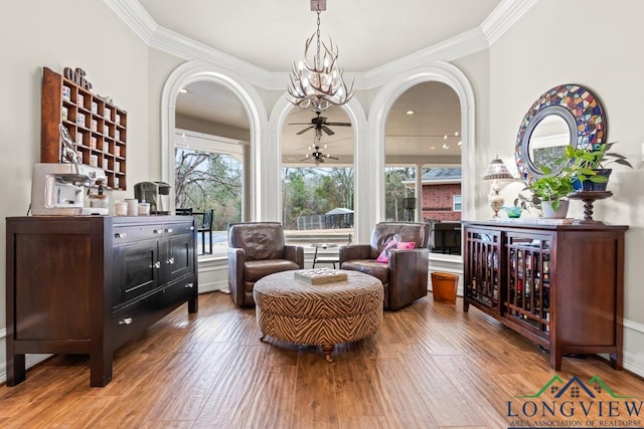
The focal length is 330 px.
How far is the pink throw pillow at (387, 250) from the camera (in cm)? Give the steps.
Edges: (393, 240), (381, 263)
Physical span ~ 32.0 cm
Apparent span = sqrt((393 - 381)**2 + (263 - 240)**2) = 26 px
Distance = focal length * physical span / apparent span = 330 * 32.0 / 26 = 406.2 cm
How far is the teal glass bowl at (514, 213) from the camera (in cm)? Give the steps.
Edges: (503, 209), (522, 210)
Physical span ~ 19.2 cm
Apparent span = sqrt((522 - 503)**2 + (210 - 209)**2) = 19 px
Distance = focal length * physical span / apparent span = 330 * 19.2 / 19 = 333.5 cm
